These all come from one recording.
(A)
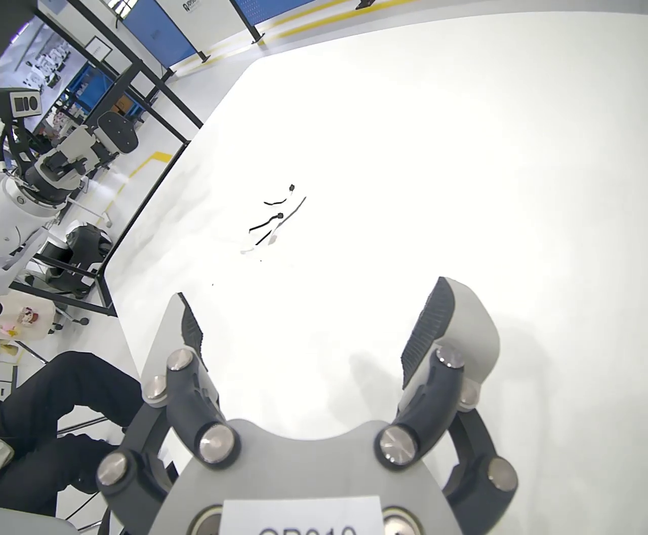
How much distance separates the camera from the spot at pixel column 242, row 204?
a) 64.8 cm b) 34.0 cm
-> b
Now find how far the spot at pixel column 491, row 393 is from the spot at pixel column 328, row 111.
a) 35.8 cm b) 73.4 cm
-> a
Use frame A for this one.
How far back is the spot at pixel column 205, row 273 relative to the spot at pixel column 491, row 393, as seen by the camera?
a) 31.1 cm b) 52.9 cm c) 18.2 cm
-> c
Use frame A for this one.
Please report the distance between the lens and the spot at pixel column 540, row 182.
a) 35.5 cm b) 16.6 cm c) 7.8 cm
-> b
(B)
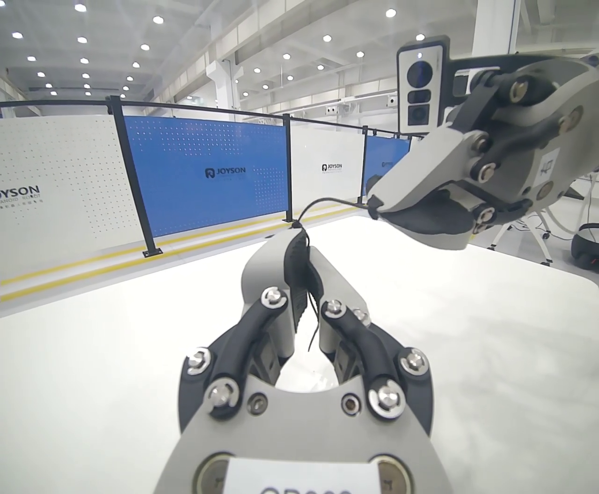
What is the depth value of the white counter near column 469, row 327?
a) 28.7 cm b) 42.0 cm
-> a
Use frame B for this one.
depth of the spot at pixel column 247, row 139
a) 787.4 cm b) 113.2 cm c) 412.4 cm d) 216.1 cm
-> d
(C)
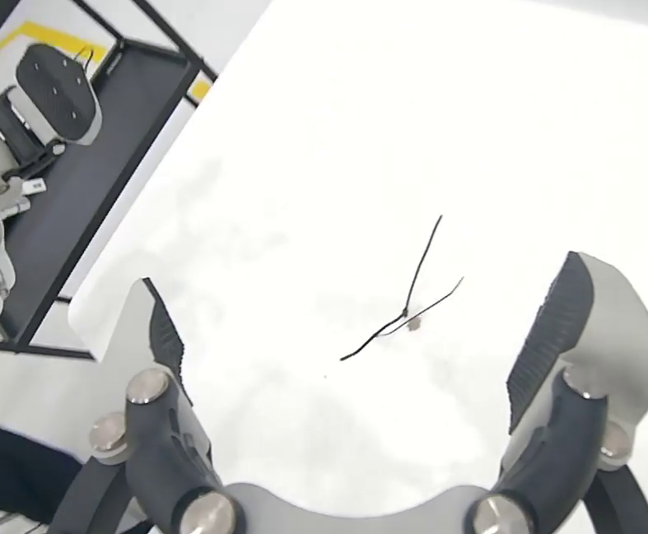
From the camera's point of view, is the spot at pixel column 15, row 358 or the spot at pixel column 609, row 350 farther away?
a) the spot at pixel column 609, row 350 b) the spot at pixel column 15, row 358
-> b
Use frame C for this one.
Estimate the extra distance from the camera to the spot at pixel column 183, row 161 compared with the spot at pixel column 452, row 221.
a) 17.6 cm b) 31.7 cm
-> a
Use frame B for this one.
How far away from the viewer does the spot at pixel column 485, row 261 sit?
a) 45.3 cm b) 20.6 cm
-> a
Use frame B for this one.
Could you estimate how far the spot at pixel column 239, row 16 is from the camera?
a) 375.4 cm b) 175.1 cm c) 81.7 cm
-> a
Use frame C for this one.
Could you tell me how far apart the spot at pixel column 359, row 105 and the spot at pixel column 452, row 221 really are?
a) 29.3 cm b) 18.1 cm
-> b
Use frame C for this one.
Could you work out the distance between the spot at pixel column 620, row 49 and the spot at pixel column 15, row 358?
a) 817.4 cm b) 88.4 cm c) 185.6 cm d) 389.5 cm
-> c
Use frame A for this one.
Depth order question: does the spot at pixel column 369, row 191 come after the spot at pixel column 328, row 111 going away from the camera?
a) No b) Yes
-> a
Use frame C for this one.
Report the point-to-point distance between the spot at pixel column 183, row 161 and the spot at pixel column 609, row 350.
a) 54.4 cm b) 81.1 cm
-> a
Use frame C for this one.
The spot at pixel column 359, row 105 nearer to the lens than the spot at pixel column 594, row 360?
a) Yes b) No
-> b
